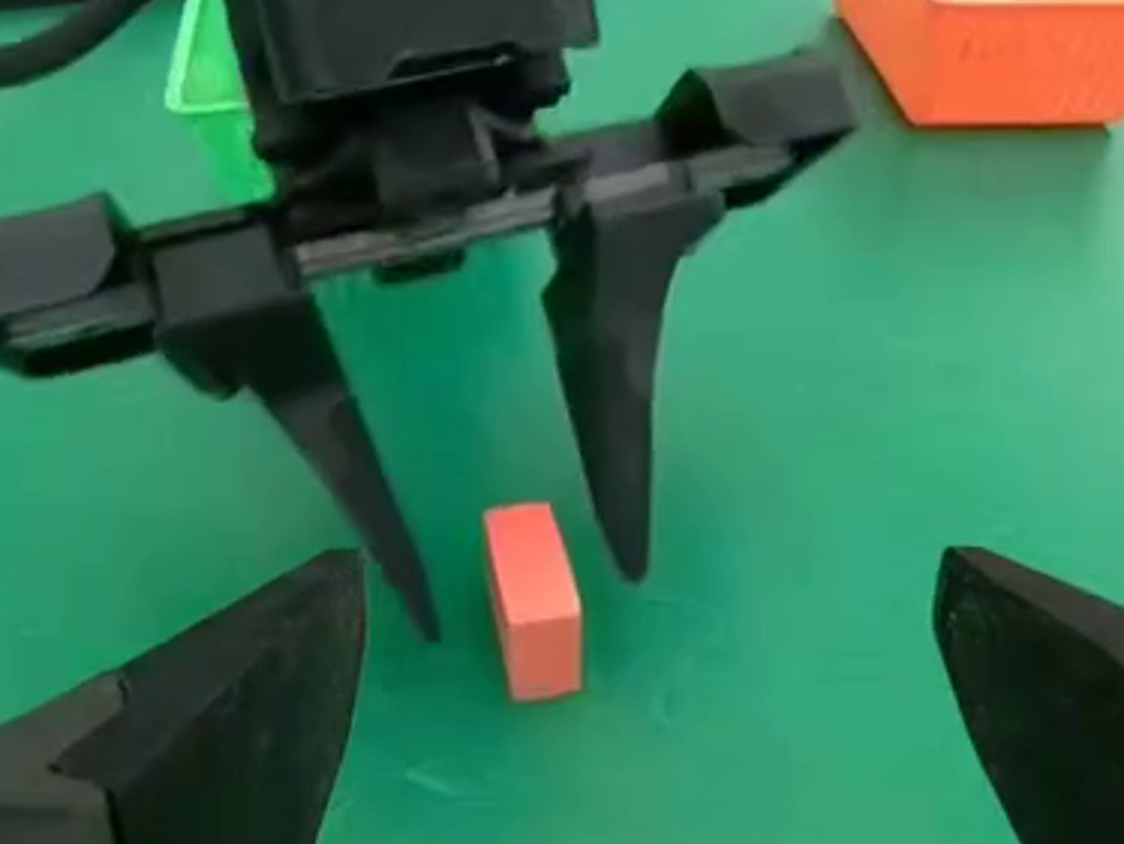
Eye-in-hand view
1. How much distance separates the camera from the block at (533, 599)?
19.4 cm
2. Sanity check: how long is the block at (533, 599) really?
4.2 cm
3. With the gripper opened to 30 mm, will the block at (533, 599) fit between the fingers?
yes
